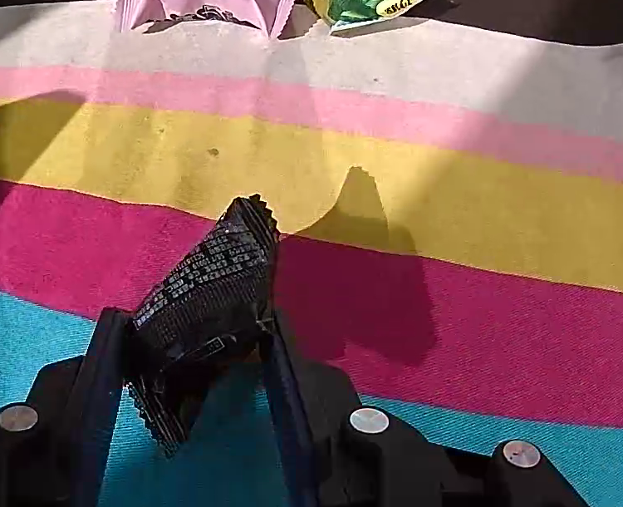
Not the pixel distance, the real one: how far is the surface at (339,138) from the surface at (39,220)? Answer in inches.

4

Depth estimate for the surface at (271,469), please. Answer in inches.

5

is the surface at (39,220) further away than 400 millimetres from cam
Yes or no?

No.

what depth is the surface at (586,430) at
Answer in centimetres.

12

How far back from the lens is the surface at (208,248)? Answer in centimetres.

12

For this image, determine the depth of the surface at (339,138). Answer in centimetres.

18

